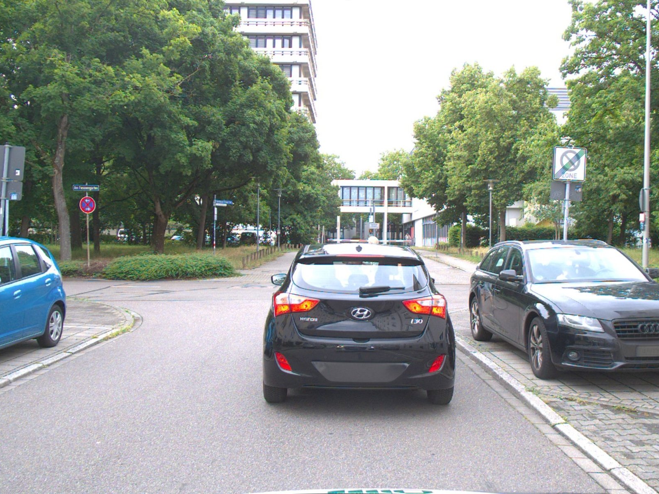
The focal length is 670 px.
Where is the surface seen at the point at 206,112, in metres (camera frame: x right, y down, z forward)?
(-5.35, -5.61, 29.10)

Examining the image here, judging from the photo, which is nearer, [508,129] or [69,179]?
[69,179]

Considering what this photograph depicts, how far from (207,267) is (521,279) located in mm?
18989

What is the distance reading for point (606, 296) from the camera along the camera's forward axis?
22.5 feet

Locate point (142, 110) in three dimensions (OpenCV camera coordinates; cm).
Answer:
(-781, -543, 2796)

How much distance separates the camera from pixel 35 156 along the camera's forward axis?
25.5 meters

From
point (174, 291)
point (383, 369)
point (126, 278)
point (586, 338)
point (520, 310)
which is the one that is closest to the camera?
point (383, 369)

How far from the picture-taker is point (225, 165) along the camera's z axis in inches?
1201

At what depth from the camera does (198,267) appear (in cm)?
2553

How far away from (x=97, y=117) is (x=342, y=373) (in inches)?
958

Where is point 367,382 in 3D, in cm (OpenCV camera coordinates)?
(32, 109, 561)

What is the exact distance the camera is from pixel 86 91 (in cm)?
2532

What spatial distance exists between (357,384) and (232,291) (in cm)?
1445

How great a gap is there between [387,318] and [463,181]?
39.6 m

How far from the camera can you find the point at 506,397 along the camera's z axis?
21.7ft

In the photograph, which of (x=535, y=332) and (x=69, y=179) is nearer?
(x=535, y=332)

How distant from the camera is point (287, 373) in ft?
18.6

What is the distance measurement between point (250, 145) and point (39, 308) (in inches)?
844

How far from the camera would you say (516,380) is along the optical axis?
7091mm

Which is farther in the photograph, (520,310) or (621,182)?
(621,182)

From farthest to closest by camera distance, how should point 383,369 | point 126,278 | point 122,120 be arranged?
point 122,120
point 126,278
point 383,369

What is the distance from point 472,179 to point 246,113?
19.3 meters

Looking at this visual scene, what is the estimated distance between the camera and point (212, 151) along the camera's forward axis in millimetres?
30512
